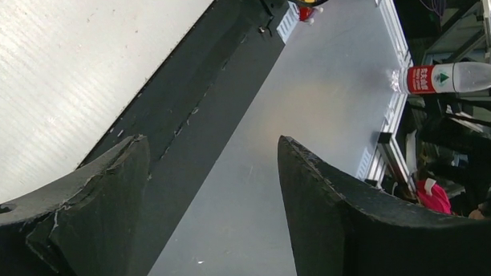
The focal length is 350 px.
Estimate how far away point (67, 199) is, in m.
0.08
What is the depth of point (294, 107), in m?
0.53
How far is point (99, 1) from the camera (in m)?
0.31
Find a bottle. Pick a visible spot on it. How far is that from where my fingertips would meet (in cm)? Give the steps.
Where the fingertips would meet: at (212, 143), depth: about 14.9 cm
Bottle: at (462, 77), depth: about 72.7 cm
Forward = object depth - fingertip depth = 72.7 - 14.9 = 57.8 cm
Right of the fingertips: about 52.2 cm
Down from the fingertips: about -6.7 cm
Distance = sqrt(forward^2 + right^2 + down^2) = sqrt(57.8^2 + 52.2^2 + (-6.7)^2) = 78.2 cm
